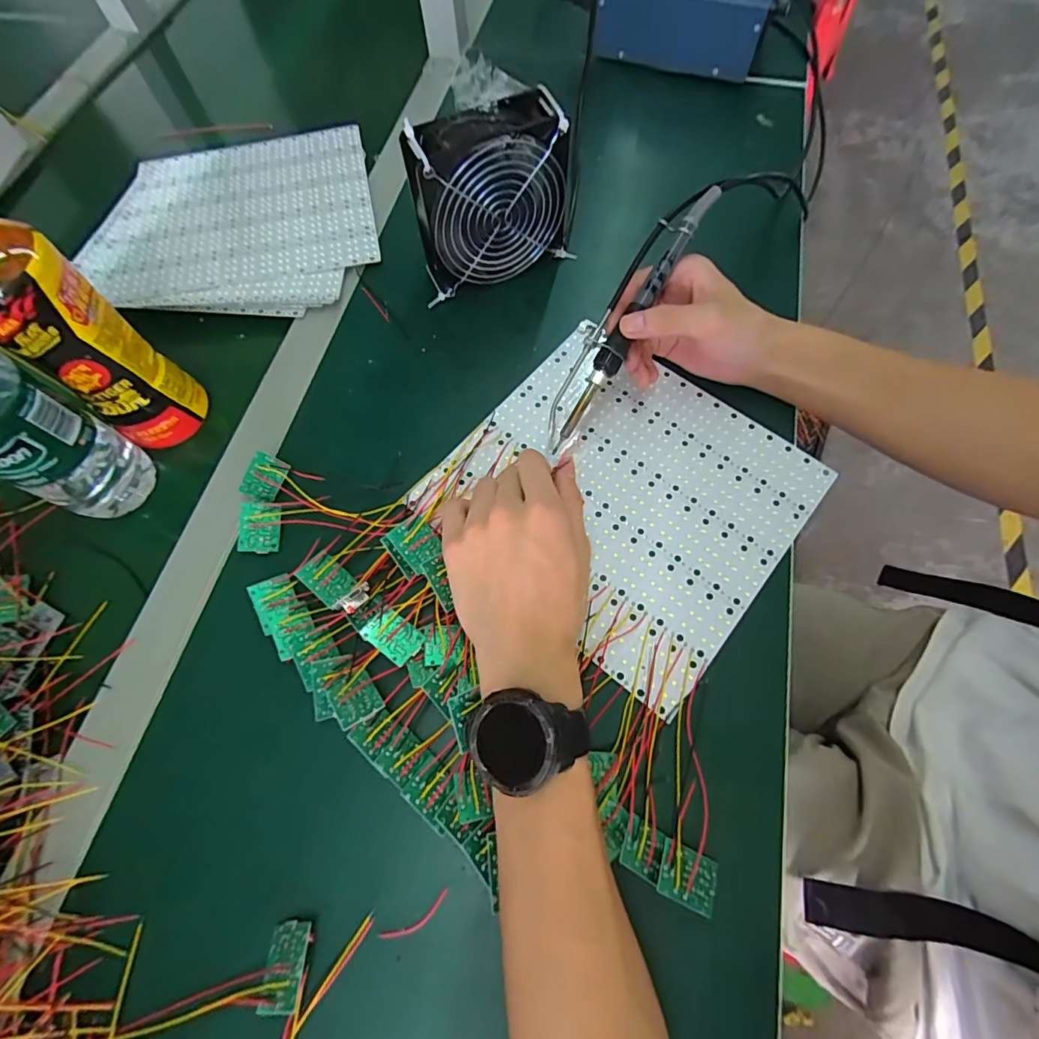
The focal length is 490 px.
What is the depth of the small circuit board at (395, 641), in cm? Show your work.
Edge pixels: (369, 617), (415, 655)
Real size across the view ≈ 3.8 cm
Apparent size = √((415 - 369)² + (655 - 617)²) = 60 px
Depth = focal length · real size / apparent size = 490 · 3.8 / 60 = 31.0 cm
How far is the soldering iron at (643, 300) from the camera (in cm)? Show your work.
Edge pixels: (707, 190), (549, 460)
Real size across the view ≈ 23.0 cm
Apparent size = √((707 - 549)² + (460 - 190)²) = 313 px
Depth = focal length · real size / apparent size = 490 · 23.0 / 313 = 36.0 cm
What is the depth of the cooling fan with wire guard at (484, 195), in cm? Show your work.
Edge pixels: (475, 107), (508, 280)
Real size across the view ≈ 14.3 cm
Apparent size = √((508 - 475)² + (280 - 107)²) = 176 px
Depth = focal length · real size / apparent size = 490 · 14.3 / 176 = 39.8 cm
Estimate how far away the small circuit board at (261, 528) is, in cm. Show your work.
Edge pixels: (259, 502), (259, 554)
Real size across the view ≈ 3.8 cm
Apparent size = 554 - 502 = 52 px
Depth = focal length · real size / apparent size = 490 · 3.8 / 52 = 35.8 cm
